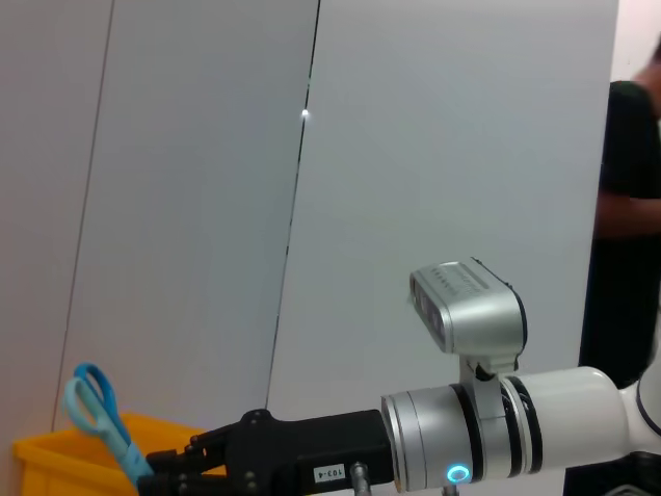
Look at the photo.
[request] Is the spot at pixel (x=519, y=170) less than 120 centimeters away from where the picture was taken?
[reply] yes
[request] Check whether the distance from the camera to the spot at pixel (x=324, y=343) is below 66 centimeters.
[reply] no
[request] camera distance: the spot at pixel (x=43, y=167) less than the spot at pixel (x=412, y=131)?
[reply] yes
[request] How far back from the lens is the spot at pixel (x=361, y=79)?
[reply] 91.5 centimeters
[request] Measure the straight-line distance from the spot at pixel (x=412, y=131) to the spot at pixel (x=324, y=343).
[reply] 32.1 centimeters
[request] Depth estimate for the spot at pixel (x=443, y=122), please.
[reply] 87.1 centimeters
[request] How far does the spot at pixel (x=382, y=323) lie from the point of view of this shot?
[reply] 87.0 centimeters
